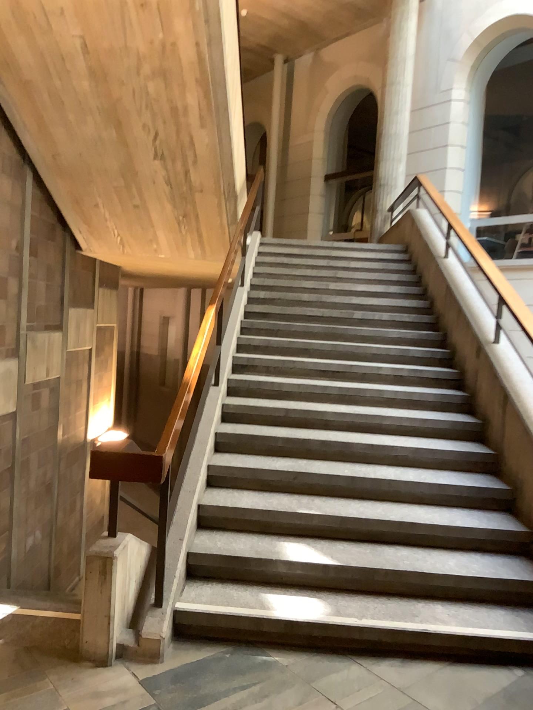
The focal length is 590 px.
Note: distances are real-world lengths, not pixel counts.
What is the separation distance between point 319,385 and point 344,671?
2.37m

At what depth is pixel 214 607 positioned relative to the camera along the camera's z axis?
288 centimetres

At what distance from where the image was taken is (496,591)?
10.3 feet

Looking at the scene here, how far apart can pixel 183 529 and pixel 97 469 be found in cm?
83

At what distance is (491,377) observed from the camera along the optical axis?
4.25 m

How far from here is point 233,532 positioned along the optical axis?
3.43 meters

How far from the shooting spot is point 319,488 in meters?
3.76

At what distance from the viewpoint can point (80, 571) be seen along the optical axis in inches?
104

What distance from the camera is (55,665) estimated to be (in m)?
2.58

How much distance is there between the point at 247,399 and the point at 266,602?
70.9 inches

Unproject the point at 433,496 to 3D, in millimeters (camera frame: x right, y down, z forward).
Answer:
(1058, 943, 3746)

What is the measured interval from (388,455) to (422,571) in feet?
3.21

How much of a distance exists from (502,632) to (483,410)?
6.05ft

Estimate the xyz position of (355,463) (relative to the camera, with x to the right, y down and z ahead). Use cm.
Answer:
(60, 78, 397)

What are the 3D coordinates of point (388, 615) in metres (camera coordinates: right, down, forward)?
(0.60, 1.32, 2.91)

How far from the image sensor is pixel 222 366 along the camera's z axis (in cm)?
421

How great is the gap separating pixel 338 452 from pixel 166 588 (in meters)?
1.54

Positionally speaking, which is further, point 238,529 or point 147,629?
point 238,529

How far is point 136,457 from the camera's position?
2549 millimetres
